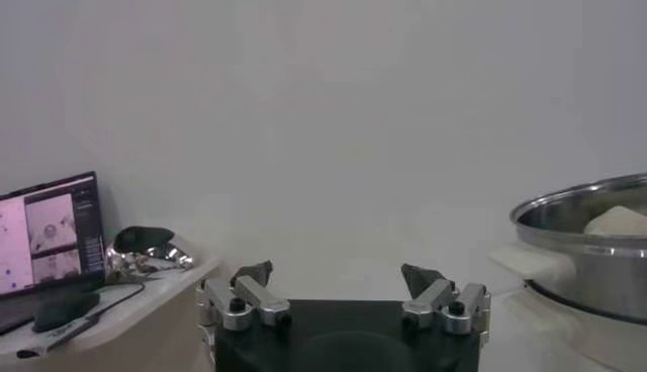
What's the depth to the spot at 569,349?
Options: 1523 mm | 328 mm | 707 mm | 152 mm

328 mm

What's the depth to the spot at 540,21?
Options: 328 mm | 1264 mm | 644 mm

644 mm

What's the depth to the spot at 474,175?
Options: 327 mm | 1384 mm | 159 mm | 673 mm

673 mm

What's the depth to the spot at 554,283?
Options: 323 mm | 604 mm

323 mm

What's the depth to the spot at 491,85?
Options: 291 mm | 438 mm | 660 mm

660 mm

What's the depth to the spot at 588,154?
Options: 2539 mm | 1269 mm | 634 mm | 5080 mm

634 mm

